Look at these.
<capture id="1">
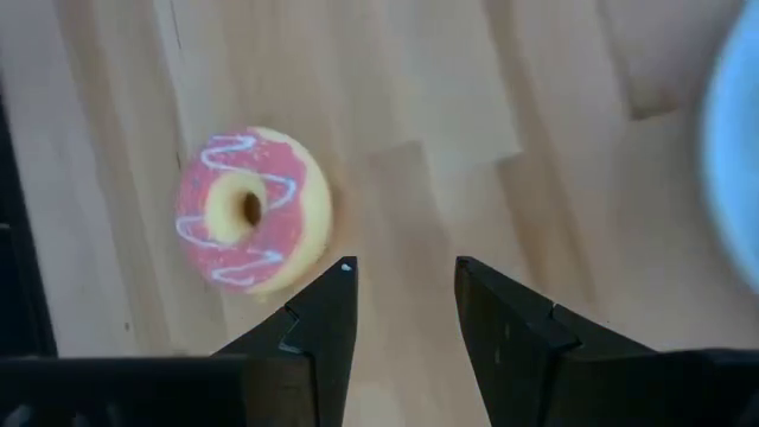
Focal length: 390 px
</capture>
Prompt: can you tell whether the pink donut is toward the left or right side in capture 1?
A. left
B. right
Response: A

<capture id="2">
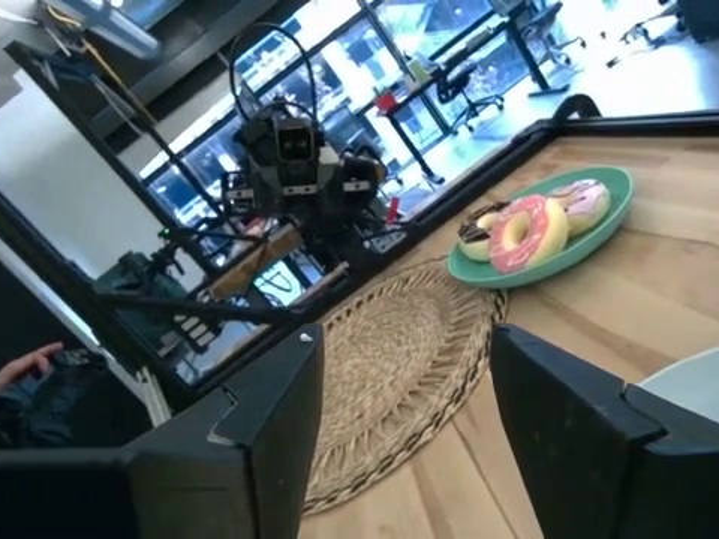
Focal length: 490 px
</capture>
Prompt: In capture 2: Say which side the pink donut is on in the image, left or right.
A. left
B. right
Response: B

